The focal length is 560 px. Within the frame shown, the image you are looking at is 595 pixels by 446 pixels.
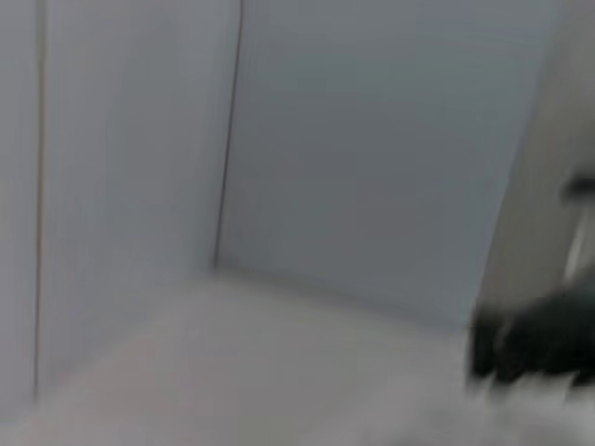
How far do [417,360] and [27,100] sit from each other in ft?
1.67

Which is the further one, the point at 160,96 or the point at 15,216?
the point at 160,96

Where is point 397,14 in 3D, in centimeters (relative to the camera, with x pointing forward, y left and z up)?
(68.6, -12.7, 25.4)

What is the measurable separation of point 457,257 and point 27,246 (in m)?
0.49

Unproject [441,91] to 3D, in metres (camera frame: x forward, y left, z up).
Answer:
(0.687, -0.181, 0.162)

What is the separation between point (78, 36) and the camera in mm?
451

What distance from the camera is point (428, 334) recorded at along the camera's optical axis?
0.74 metres

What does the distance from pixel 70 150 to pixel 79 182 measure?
0.03m

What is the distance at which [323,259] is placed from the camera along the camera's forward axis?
30.01 inches

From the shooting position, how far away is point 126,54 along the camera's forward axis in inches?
20.26

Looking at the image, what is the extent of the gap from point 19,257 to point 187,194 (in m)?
0.26

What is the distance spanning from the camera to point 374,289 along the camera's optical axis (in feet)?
2.46

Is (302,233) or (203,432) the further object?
(302,233)

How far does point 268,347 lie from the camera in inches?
27.20

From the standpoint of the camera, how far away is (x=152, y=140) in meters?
0.58

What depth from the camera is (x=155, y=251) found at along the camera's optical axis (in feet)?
2.10

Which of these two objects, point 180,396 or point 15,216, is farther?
point 180,396

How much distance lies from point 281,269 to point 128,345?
237 mm

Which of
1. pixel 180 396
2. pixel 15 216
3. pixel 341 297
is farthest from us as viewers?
pixel 341 297

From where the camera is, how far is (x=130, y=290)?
606mm

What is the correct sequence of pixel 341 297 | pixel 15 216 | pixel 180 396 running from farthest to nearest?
pixel 341 297
pixel 180 396
pixel 15 216

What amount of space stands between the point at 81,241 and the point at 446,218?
432mm

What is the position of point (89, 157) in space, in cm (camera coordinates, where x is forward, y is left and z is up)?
(49.4, 17.5, 5.9)
